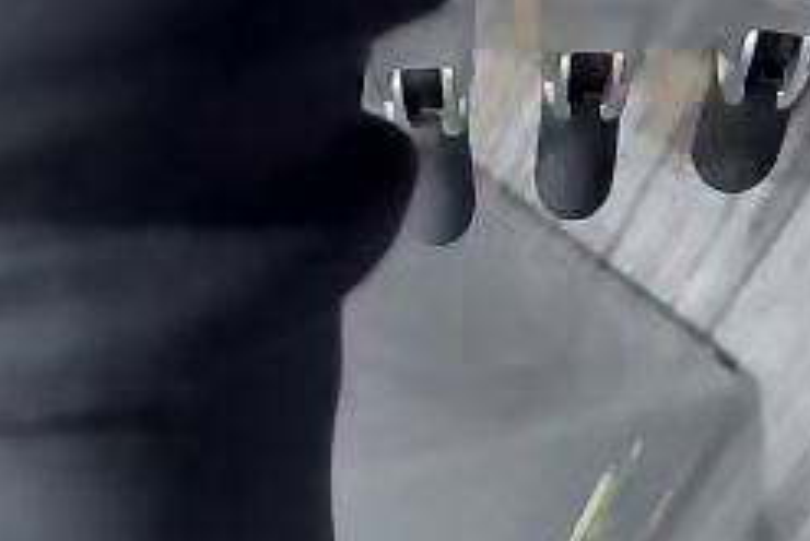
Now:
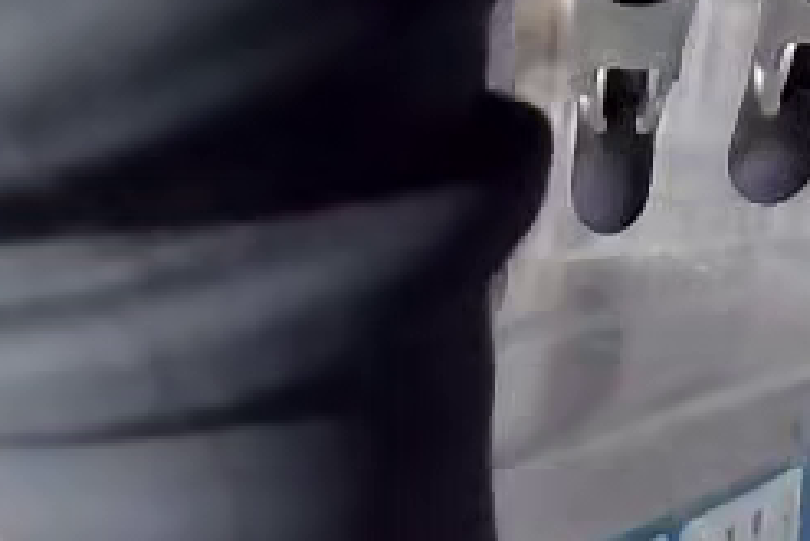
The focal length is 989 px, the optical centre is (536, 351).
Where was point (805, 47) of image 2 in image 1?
on the gripper
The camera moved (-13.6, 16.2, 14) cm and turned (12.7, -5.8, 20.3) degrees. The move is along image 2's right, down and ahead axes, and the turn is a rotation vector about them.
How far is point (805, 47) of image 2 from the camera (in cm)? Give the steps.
In image 1: it moves with the camera, so can't triangulate
Estimated depth ≈ 15.8 cm
